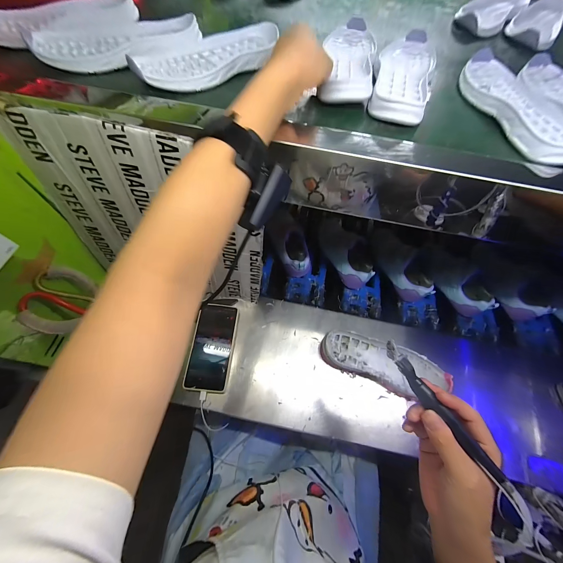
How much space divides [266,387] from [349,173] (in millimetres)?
646

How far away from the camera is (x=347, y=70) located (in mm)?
339

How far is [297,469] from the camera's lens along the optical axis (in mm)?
444

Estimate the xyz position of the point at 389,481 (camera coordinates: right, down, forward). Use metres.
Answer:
(0.233, 0.434, 0.535)

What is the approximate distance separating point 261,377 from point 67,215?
1.460 feet

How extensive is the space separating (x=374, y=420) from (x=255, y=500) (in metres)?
0.239

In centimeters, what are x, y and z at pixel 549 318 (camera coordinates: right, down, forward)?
(65.0, 8.9, 60.0)

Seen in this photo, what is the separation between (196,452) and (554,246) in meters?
1.054

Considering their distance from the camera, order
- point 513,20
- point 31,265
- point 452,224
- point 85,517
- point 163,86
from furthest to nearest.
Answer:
point 452,224 > point 513,20 > point 31,265 > point 163,86 > point 85,517

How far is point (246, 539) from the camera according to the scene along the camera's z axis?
25.5 centimetres

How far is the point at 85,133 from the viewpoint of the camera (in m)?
0.299

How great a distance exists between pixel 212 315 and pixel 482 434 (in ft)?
1.434

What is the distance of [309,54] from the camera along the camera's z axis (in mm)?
238

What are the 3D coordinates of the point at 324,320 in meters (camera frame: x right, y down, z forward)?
(0.095, 0.087, 0.545)

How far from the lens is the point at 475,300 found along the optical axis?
1.858ft

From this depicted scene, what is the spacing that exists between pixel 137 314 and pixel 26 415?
67 millimetres

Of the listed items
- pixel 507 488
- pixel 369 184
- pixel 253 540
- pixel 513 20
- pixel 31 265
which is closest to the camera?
pixel 507 488

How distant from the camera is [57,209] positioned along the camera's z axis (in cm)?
40.8

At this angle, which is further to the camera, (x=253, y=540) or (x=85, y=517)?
(x=253, y=540)

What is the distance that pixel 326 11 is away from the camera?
48.5 centimetres

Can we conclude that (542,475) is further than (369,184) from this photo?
No

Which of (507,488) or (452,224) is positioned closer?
(507,488)

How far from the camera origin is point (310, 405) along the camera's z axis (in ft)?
1.507
